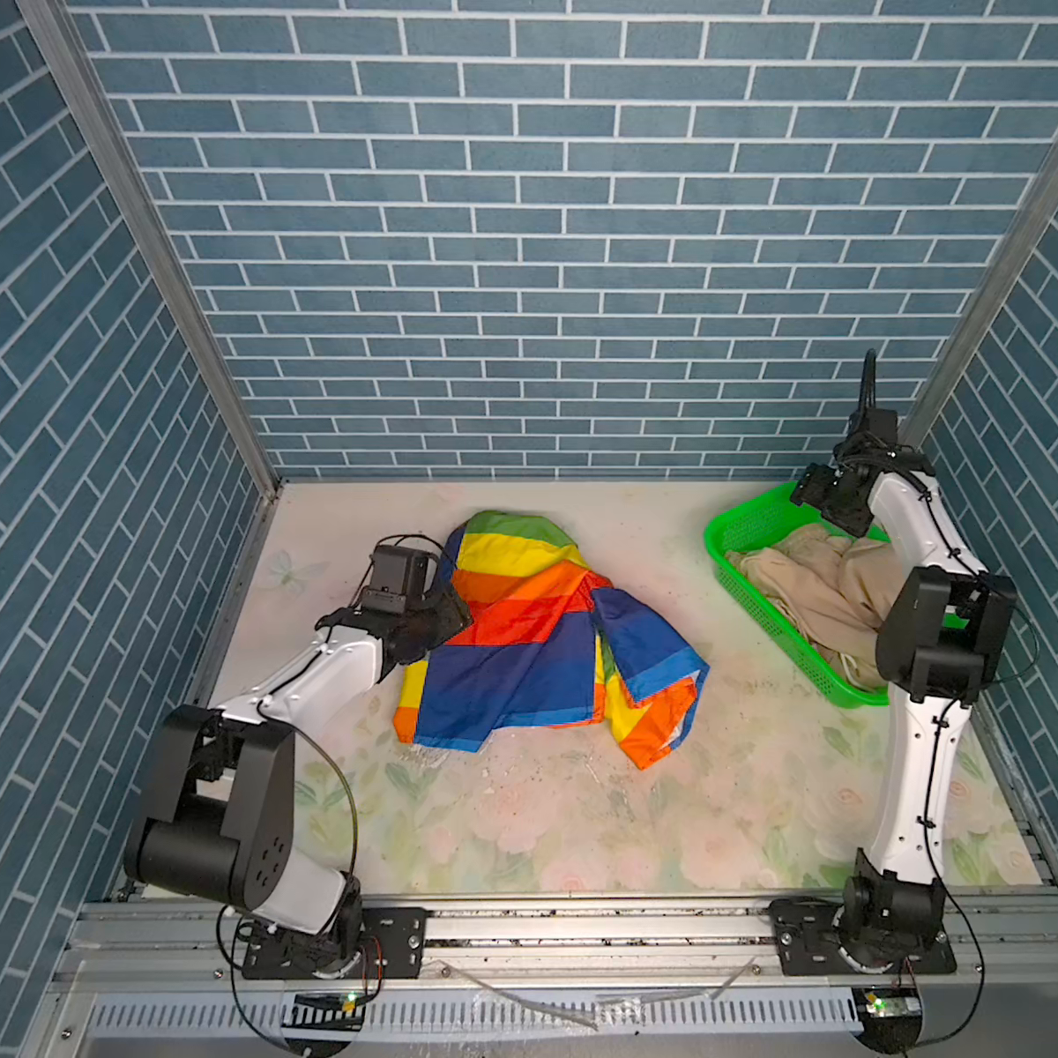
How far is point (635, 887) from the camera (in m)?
0.793
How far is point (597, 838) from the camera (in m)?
0.831
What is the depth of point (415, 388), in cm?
112.0
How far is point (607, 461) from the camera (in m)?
1.254
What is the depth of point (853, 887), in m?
0.683
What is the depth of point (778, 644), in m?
1.017
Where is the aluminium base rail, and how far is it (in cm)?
(524, 947), 76.3 cm
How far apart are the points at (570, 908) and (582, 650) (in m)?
0.323
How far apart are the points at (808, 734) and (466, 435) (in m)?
0.757
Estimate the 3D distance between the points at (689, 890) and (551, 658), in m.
0.338
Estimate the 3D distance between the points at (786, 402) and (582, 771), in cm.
72.4
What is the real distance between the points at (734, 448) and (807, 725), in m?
0.532
